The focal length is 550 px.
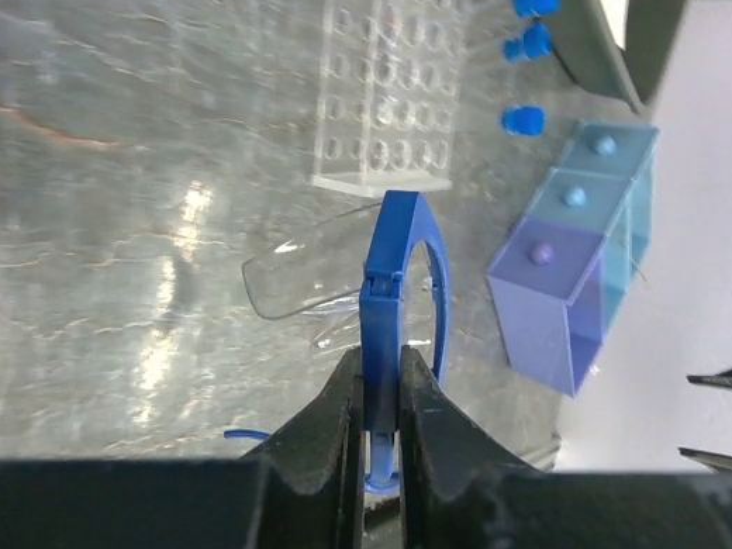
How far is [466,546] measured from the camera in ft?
0.102

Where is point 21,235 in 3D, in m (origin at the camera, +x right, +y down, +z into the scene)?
(-0.108, -0.012, 0.177)

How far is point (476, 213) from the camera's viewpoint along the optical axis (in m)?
0.420

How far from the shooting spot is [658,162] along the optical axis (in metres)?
0.811

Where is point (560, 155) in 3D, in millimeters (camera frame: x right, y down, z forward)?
(190, -116, 530)

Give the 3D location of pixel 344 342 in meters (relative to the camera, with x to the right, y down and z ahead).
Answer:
(-0.013, 0.041, 0.328)

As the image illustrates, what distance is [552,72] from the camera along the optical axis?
46.5cm

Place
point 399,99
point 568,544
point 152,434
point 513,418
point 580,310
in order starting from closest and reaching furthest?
point 568,544 < point 152,434 < point 399,99 < point 580,310 < point 513,418

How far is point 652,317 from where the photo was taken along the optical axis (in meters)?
0.796

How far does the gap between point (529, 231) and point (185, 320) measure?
0.330 m

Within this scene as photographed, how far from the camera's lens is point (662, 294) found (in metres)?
0.792

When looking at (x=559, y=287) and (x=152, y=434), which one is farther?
(x=559, y=287)

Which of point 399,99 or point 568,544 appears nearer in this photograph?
point 568,544

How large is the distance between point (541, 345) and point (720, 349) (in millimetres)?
420

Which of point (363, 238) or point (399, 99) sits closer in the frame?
point (399, 99)

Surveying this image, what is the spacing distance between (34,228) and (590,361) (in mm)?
512

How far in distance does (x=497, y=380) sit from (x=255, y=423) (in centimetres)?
33.5

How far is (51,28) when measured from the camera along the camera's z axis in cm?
16.8

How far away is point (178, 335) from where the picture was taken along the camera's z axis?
0.233 m

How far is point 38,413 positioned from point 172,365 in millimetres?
53

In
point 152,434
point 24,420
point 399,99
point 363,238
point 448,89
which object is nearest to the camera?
point 24,420

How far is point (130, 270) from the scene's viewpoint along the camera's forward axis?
8.22 inches

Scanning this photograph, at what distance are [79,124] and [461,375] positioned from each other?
373 millimetres
